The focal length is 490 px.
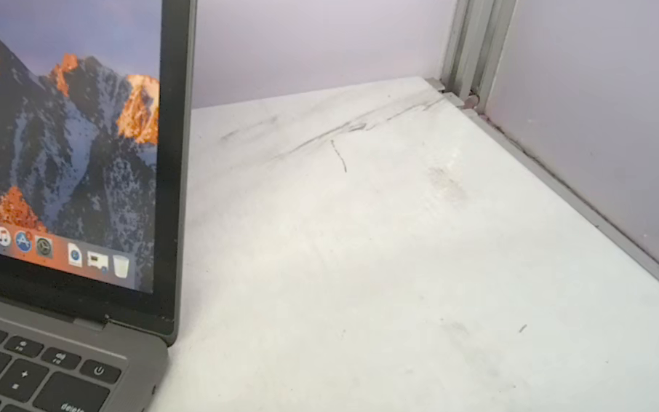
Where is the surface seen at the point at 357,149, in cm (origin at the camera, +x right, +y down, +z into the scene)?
(1.5, -3.4, 35.2)

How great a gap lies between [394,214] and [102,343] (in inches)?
6.93

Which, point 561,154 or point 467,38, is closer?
point 561,154

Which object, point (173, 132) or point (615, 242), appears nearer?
point (173, 132)

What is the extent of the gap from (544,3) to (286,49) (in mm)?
178

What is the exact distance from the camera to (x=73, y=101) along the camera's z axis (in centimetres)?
18.0

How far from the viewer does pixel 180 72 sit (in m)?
0.172

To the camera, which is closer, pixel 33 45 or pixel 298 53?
pixel 33 45

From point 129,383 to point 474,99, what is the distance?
367mm

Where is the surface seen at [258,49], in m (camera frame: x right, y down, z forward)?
(-0.060, -0.114, 0.398)

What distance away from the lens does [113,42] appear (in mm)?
173

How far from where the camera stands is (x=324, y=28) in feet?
1.353

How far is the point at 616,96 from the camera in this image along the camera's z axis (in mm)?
353

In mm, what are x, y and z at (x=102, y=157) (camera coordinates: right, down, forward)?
(-90, -18, 183)

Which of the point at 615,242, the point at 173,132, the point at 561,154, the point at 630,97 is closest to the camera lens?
the point at 173,132

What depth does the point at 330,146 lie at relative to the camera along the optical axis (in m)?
0.352

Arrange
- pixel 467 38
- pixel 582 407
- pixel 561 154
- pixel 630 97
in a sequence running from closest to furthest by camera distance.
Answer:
pixel 582 407
pixel 630 97
pixel 561 154
pixel 467 38

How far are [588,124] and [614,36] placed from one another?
4.9 cm

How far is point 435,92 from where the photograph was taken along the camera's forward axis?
433 mm

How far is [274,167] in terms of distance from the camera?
0.326 m

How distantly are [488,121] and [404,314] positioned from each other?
252 mm

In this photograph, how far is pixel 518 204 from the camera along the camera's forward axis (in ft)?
1.046

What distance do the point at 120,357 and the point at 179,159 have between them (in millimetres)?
81
